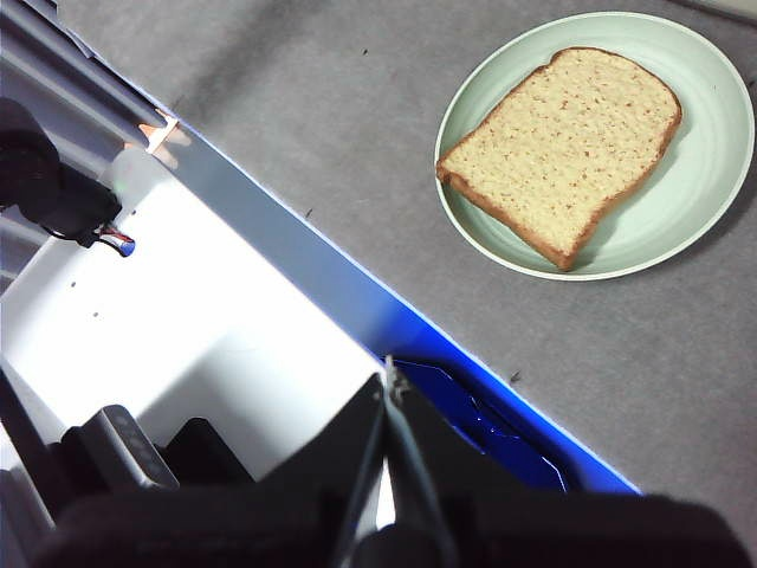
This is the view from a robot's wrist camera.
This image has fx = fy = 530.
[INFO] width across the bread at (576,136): 14.0 centimetres
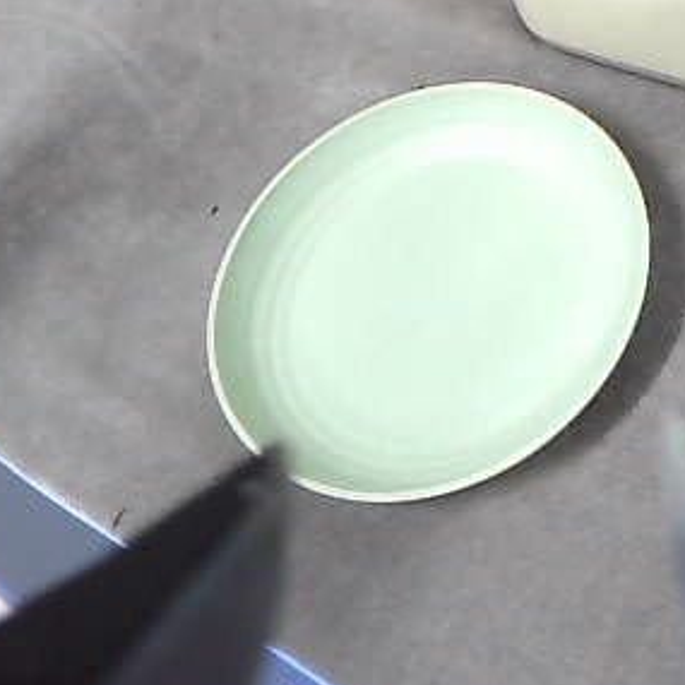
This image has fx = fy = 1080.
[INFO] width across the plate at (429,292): 18.9 centimetres
